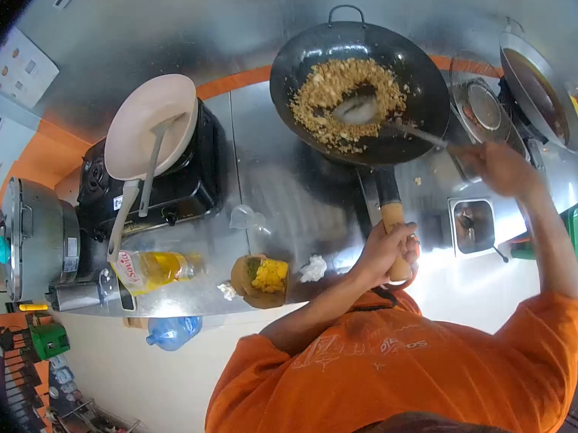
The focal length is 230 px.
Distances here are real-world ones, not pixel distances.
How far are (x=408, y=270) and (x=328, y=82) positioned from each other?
454mm

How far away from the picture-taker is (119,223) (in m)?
0.390

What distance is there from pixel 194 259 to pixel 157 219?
0.172 m

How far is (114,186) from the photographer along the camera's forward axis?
580mm

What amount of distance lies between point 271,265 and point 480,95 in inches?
32.32

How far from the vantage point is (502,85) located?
41.8 cm

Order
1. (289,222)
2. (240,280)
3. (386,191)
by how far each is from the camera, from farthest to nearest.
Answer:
(289,222) > (240,280) > (386,191)

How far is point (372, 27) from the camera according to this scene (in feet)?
1.333

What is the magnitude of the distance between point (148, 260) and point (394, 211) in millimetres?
550

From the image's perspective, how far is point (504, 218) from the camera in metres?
0.618

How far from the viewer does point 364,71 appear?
1.601 ft

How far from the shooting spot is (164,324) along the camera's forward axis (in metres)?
1.115

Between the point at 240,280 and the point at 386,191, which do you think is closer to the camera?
the point at 386,191

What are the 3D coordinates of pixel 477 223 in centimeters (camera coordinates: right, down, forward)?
(54.1, 1.9, 50.4)

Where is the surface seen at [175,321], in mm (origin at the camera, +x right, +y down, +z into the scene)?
(-697, 623, 1171)

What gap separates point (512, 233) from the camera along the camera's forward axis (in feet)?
1.885

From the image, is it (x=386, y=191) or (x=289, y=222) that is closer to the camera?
(x=386, y=191)

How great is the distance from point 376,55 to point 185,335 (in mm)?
1590

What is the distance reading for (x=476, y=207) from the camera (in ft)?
1.659

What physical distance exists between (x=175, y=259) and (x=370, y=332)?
517 mm

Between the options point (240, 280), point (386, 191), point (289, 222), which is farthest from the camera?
point (289, 222)

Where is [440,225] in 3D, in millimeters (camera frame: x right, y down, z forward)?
(442, 24, 572)
